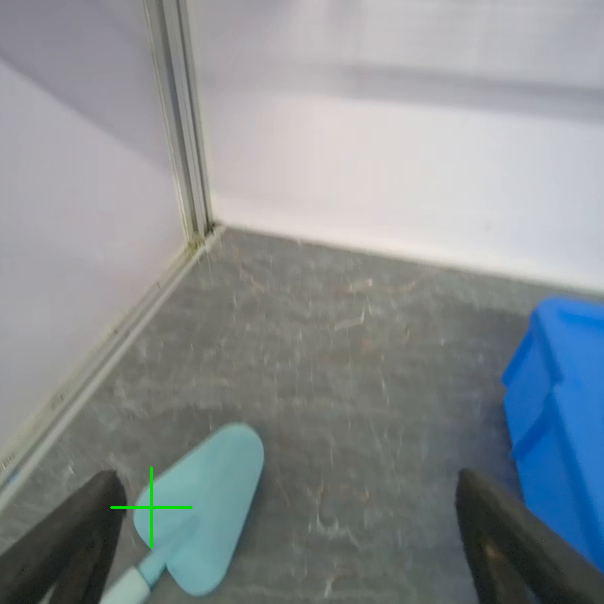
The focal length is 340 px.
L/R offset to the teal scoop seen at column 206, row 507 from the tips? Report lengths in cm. left by 4.9 centimetres
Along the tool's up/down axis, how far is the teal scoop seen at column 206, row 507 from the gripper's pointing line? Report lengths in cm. down by 13.1 centimetres
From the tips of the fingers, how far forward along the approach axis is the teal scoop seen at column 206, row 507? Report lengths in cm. 8.3 centimetres
